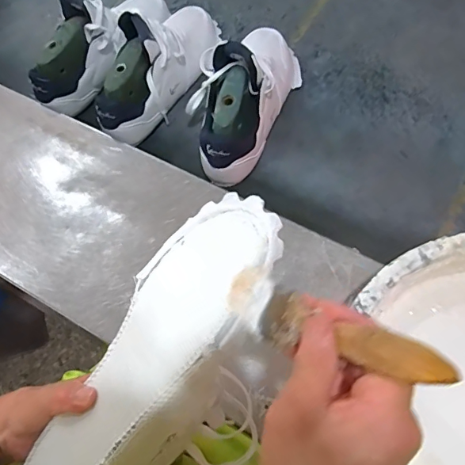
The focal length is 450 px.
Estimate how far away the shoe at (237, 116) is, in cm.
63.1
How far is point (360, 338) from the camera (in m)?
0.232
